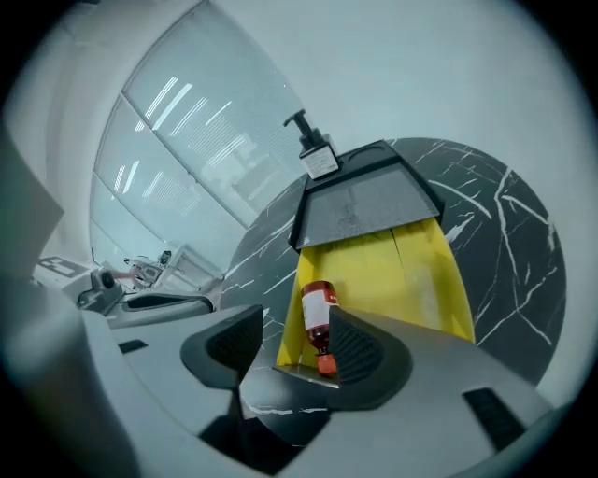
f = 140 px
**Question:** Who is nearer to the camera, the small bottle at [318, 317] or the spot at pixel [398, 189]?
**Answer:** The small bottle at [318, 317]

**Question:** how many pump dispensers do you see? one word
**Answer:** One

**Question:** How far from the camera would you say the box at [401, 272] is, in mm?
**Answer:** Around 163 millimetres

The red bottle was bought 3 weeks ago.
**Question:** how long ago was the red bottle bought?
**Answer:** 3 weeks ago

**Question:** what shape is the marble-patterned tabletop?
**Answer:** The tabletop is round.

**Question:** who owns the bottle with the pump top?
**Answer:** I can't tell who owns it from the photo.

